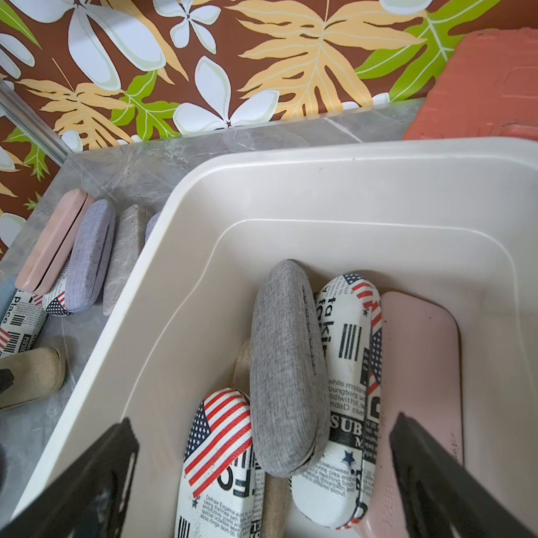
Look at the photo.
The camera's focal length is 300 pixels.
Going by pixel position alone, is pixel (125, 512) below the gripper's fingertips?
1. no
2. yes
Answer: 2.
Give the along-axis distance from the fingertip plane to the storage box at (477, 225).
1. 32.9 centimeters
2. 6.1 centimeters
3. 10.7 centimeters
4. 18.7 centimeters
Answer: 3.
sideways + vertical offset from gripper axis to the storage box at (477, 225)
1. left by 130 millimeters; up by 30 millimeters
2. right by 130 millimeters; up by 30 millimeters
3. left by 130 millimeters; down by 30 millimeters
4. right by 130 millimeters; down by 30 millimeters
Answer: 2.
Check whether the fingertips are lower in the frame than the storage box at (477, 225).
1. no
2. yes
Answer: 2.
